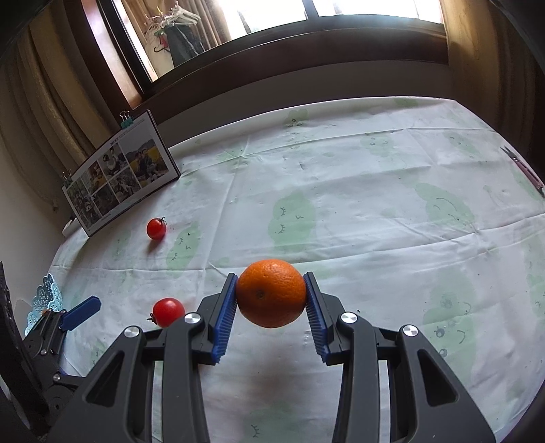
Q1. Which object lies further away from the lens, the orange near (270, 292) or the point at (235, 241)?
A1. the point at (235, 241)

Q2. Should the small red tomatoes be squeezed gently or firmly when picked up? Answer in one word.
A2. Gently

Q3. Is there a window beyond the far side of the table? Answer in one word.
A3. Yes

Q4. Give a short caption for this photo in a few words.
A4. Orange between gripper fingers above a table

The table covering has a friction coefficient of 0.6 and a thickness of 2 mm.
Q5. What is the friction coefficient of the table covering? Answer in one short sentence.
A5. The table covering has a friction coefficient of 0.6.

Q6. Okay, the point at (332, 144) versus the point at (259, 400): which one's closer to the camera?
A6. the point at (259, 400)

